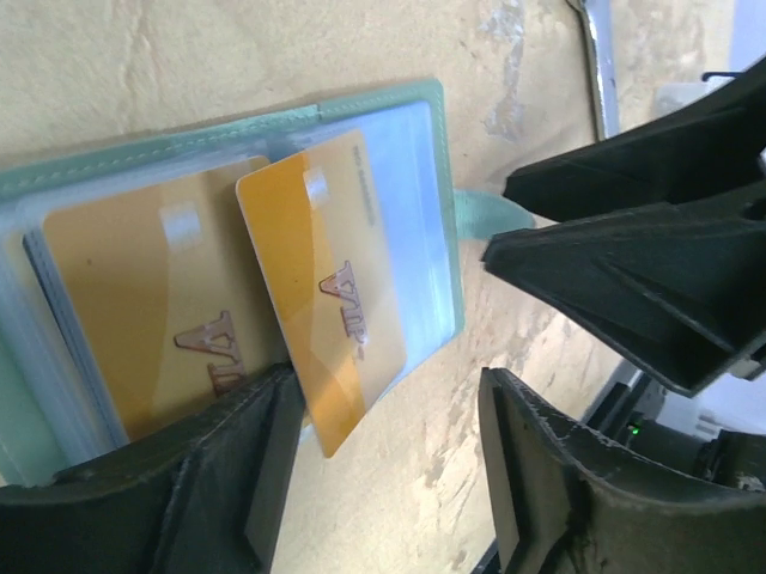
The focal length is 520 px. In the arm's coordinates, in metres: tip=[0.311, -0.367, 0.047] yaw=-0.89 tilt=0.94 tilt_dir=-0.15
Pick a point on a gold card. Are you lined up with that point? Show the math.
Gold card: at (149, 245)
Where the gripper would land if lowered vertically: (342, 354)
Offset right in the image ≈ -0.051 m
Offset up in the image ≈ 0.040 m
Image right, in the arm's axes = (cos(yaw), sin(yaw)) = (cos(-0.89), sin(-0.89)) = (0.629, -0.777)
Image up, in the arm's axes = (-sin(yaw), cos(yaw)) = (0.777, 0.629)
Move = offset right · image right + offset up · image up = -0.051 · (0.629, -0.777) + 0.040 · (0.777, 0.629) = (-0.001, 0.065) m
Target = tip + move = (0.311, -0.367) + (-0.001, 0.065) = (0.310, -0.302) m
Length of the move = √((-0.001)² + 0.065²) = 0.065 m
Lined up (within 0.02 m)? 0.065 ≥ 0.02, so no
